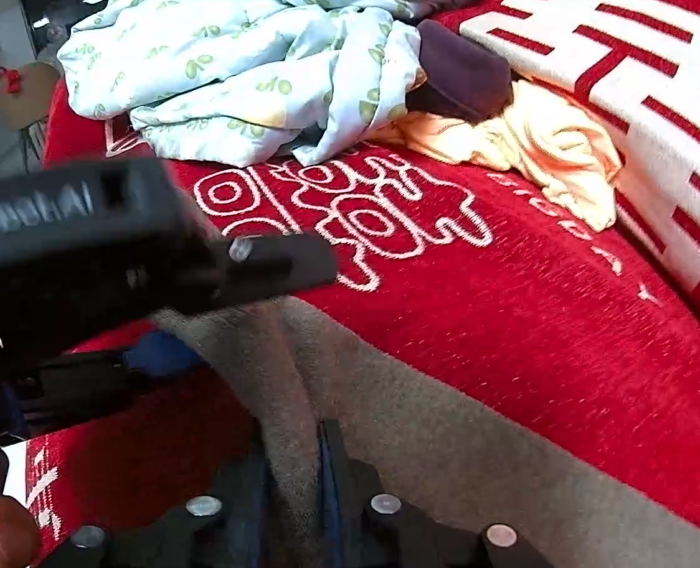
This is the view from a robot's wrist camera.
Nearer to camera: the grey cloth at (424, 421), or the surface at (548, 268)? grey cloth at (424, 421)
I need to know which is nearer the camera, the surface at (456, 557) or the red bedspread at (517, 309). surface at (456, 557)
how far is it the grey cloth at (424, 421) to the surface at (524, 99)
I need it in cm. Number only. 33.0
